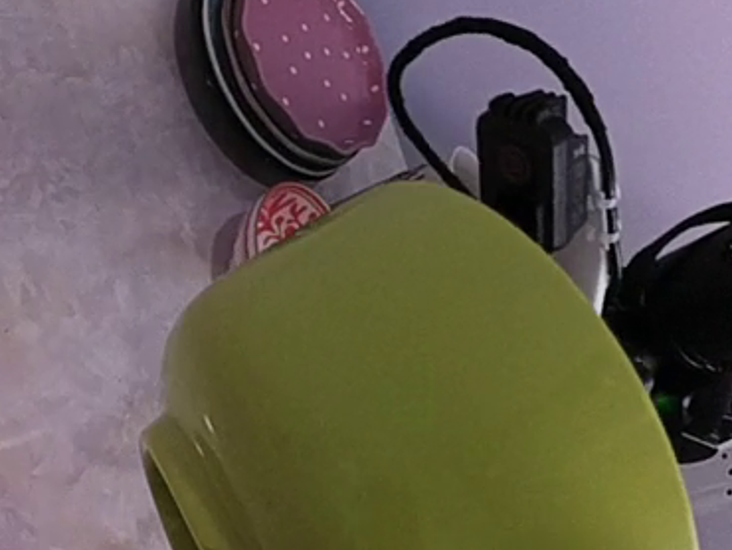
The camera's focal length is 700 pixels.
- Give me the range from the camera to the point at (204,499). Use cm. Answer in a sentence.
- The depth is 8.7 cm.
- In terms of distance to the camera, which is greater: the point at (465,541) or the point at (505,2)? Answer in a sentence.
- The point at (505,2) is more distant.
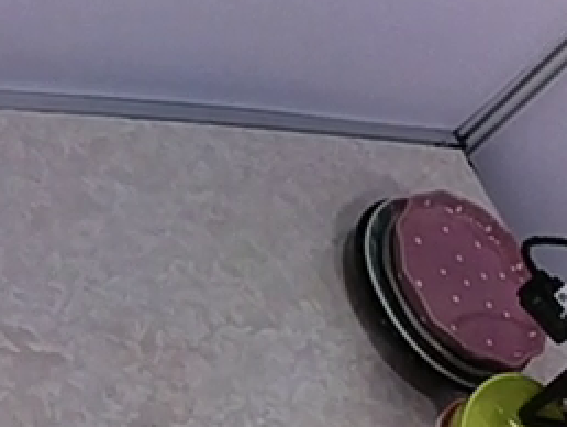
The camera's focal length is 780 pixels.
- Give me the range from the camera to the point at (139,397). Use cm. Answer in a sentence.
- The depth is 51.4 cm.
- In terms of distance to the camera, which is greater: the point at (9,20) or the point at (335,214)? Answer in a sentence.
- The point at (335,214) is more distant.
